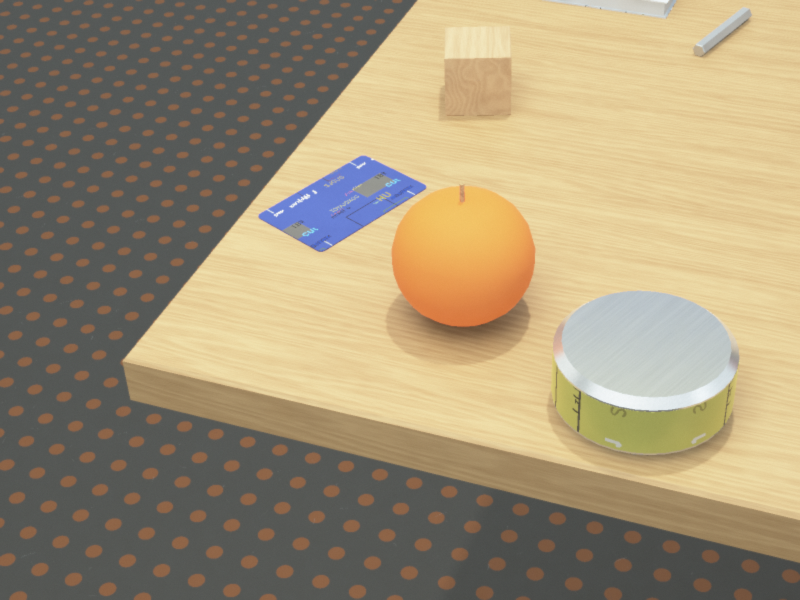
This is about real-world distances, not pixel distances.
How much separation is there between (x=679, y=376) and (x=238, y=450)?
1.446 m

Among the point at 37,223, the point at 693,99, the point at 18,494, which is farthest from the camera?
the point at 37,223

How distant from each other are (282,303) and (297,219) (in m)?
0.076

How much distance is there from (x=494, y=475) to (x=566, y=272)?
0.457 ft

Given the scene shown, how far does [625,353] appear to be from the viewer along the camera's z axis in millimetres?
649

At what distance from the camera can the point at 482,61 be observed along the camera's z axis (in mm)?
865

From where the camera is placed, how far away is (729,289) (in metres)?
0.740

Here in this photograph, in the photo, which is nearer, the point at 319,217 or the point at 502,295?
the point at 502,295

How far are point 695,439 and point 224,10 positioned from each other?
103.90 inches

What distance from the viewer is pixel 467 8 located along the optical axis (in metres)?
1.006

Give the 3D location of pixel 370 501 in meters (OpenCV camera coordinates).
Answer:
(-0.040, 0.274, 1.935)

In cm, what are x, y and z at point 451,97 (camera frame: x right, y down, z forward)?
(3.2, -12.5, 88.2)

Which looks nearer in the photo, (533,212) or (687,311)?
(687,311)

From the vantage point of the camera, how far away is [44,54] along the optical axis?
3002 mm

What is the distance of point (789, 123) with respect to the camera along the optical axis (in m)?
0.867

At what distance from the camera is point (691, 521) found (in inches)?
25.11

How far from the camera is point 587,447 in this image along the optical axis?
2.137 ft
